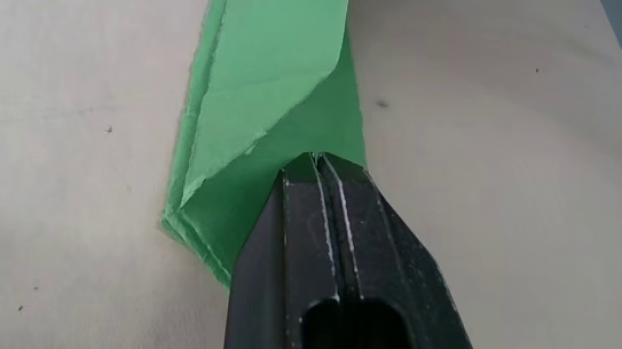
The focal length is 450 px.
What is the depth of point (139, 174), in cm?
9.6
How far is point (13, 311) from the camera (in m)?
0.08
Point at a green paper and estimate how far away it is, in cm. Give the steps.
Location: (272, 97)
Opposite edges: (189, 93), (361, 127)
Apparent size = √((361 − 189)² + (127 − 93)²) = 175 px
Physical size ≈ 4.4 cm
Depth = focal length × physical size / apparent size = 450 × 4.4 / 175 = 11.3 cm
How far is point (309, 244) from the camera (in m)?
0.06
